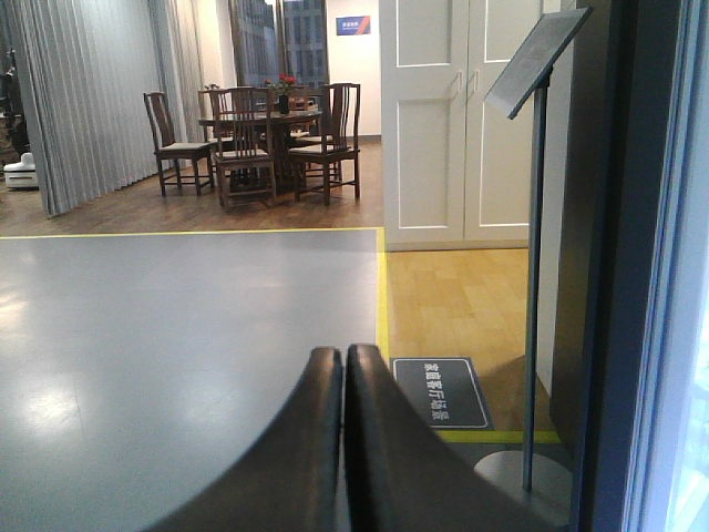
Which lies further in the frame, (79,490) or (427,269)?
(427,269)

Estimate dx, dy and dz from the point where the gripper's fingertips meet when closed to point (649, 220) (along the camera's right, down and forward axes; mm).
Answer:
(307, -52, 432)

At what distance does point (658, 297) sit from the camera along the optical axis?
1.864ft

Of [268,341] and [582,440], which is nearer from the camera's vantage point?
[582,440]

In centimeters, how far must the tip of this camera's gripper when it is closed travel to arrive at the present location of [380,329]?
228.2

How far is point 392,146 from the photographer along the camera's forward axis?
10.982ft

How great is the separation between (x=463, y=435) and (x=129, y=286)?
214.3 cm

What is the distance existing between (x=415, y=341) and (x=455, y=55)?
176.7 centimetres

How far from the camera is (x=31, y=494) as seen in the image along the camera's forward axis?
4.944 feet

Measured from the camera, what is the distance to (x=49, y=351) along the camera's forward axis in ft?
7.692

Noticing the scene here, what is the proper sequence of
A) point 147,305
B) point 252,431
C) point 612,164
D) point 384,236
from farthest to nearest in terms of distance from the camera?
point 384,236, point 147,305, point 252,431, point 612,164

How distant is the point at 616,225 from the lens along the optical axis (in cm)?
58.0

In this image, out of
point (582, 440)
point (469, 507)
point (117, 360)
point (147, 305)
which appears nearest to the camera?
point (469, 507)

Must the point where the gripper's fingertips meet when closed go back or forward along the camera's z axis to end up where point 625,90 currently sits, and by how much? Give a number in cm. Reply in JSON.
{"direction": "forward", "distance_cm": 42.8}

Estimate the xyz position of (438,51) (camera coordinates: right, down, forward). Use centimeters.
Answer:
(54.9, -109.3, 316.1)

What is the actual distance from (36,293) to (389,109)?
226.5cm

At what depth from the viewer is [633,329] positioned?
0.588m

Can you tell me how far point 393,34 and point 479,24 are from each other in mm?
478

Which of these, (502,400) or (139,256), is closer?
(502,400)

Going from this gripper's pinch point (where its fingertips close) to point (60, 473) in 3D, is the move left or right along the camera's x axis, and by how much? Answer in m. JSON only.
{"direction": "left", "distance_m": 0.811}

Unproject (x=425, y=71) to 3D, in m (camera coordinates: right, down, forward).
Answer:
(0.486, -0.992, 3.199)

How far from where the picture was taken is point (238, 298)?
2.824 m

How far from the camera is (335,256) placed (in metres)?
3.399

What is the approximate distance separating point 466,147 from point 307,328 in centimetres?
156.7

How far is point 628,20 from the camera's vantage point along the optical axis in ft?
1.747

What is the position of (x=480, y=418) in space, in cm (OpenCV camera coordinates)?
(43.1, 55.4, 172.4)

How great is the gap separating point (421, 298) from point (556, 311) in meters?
1.129
